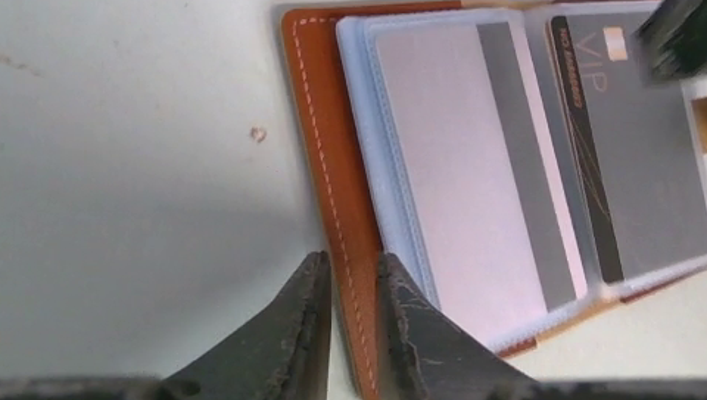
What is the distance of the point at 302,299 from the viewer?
0.111 m

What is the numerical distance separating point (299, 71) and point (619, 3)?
118mm

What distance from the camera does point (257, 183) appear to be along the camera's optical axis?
15.6 centimetres

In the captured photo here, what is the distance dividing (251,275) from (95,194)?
4.0 cm

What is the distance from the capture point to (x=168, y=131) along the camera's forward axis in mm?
147

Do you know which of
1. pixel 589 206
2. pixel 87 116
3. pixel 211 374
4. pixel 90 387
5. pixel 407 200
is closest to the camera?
pixel 90 387

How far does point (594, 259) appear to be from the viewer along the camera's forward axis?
0.197m

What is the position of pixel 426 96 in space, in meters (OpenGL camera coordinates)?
(0.020, 0.028, -0.172)

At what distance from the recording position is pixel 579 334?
202mm

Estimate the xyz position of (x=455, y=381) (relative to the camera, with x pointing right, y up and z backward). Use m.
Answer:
(0.012, -0.022, -0.076)

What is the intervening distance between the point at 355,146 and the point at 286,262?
35 mm

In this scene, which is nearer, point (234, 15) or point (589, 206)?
point (234, 15)

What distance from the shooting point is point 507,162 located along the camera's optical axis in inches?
7.15

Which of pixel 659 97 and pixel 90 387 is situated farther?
pixel 659 97

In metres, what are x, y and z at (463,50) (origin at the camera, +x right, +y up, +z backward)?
(0.031, 0.043, -0.179)

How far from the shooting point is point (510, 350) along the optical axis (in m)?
0.181

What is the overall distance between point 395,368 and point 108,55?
0.100m

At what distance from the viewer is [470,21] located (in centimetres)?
18.2

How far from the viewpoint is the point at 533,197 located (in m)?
0.185

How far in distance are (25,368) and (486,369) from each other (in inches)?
3.81

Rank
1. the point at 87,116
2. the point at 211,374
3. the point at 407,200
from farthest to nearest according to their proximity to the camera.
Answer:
the point at 407,200 > the point at 87,116 > the point at 211,374

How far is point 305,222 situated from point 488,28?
80 mm

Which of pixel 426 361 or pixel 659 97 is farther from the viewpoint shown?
pixel 659 97
